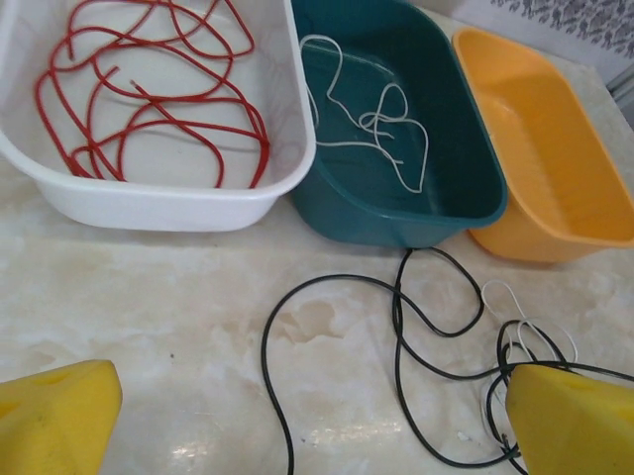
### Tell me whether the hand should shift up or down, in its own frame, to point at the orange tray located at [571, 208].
Go down.

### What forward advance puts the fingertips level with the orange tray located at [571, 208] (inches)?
Estimated 12.1 inches.

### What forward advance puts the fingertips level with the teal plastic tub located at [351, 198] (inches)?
Estimated 5.7 inches.

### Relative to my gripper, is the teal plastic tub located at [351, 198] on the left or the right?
Right!

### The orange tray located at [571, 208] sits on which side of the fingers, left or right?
Right, judging by the image.

